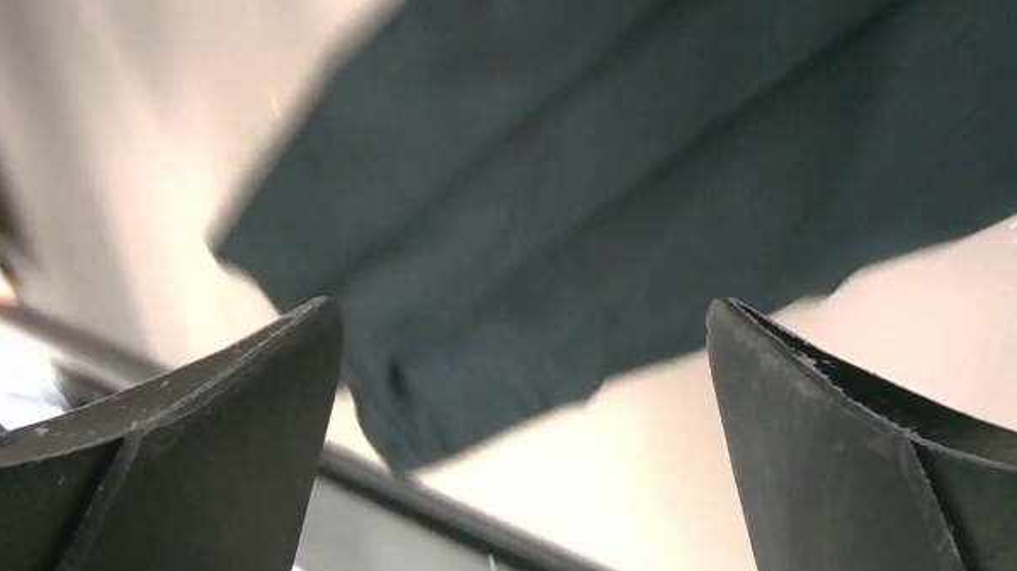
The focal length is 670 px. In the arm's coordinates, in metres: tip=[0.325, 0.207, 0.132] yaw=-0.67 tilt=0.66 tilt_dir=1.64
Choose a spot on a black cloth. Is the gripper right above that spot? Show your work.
Black cloth: pixel (711, 80)
Going straight down, the gripper lands at: (663, 176)
Error right in the picture ≈ 0.014 m
Error up in the picture ≈ 0.035 m
Picture right, in the arm's axes = (cos(yaw), sin(yaw)) = (cos(-0.67), sin(-0.67)) = (0.784, -0.621)
Picture up, in the arm's axes = (-sin(yaw), cos(yaw)) = (0.621, 0.784)
Move = error right * picture right + error up * picture up = 0.014 * (0.784, -0.621) + 0.035 * (0.621, 0.784) = (0.033, 0.019) m
New position = tip + move = (0.325, 0.207) + (0.033, 0.019) = (0.358, 0.226) m
Length of the move = sqrt(0.033^2 + 0.019^2) = 0.038 m
Lined up (within 0.02 m)? 0.038 >= 0.02, so no
